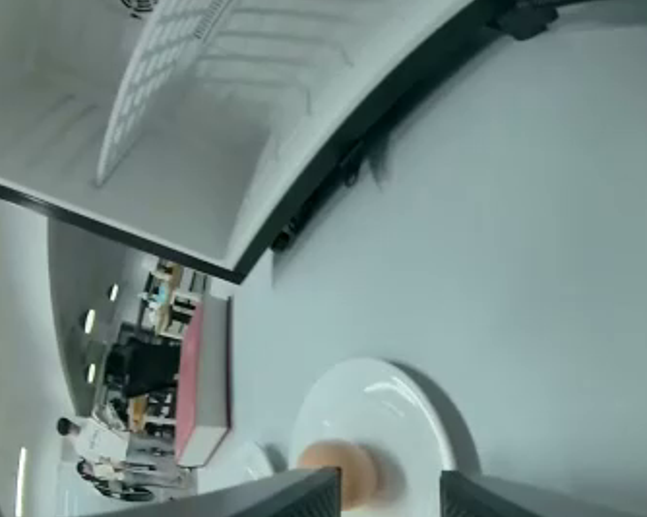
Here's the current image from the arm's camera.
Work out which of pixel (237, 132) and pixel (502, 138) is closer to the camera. pixel (502, 138)
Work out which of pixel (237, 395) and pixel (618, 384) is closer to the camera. pixel (618, 384)
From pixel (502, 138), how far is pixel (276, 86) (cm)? approx. 34.8 cm
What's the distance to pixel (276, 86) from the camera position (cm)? approx. 41.8 cm
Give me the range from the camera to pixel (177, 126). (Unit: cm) approx. 43.4 cm
